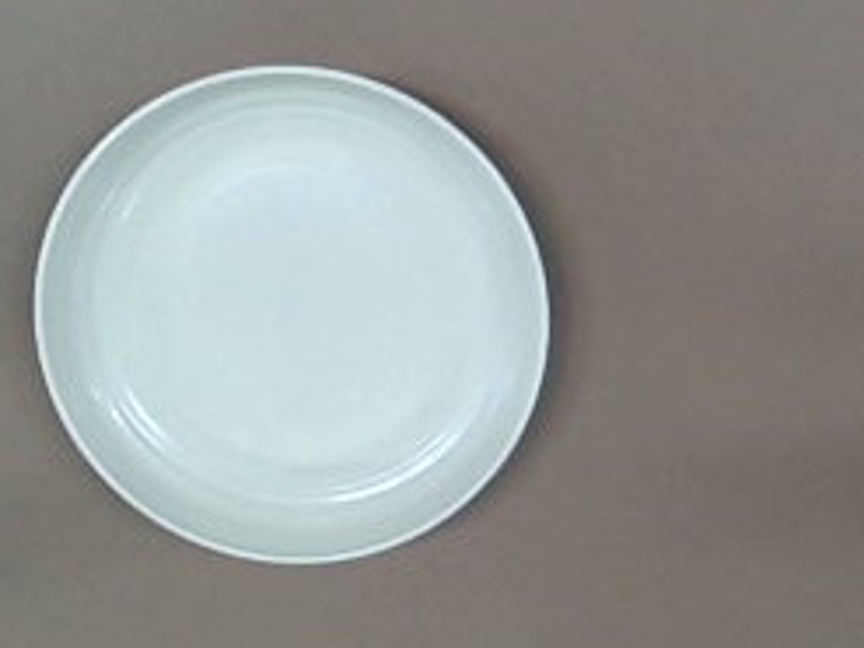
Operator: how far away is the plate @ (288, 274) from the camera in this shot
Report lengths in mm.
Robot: About 539 mm.
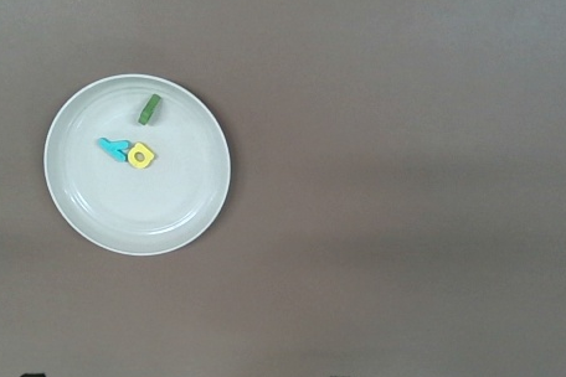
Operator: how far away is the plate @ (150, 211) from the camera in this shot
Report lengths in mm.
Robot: About 549 mm.
